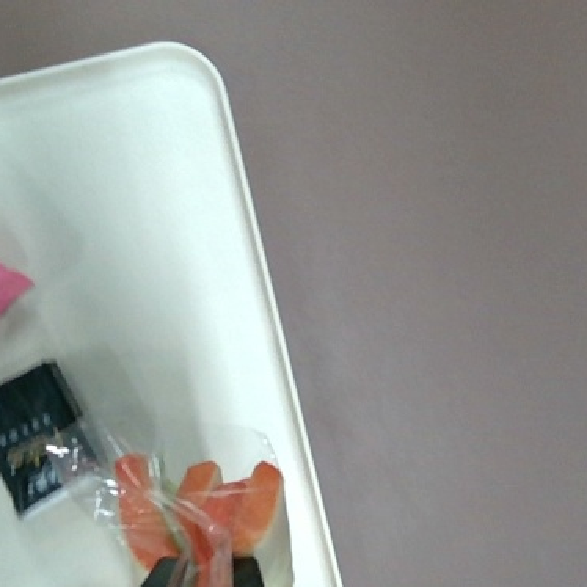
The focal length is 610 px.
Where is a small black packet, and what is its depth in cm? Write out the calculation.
Pixel: (24, 415)
Edges: (8, 380), (60, 484)
Size in the image = √((60 − 8)² + (484 − 380)²) = 116 px
Physical size ≈ 6.4 cm
Distance from the camera = focal length × physical size ÷ size in the image = 610 × 6.4 ÷ 116 = 33.7 cm
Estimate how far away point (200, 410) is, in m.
0.359
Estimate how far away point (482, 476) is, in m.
0.369
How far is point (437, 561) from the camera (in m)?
0.370
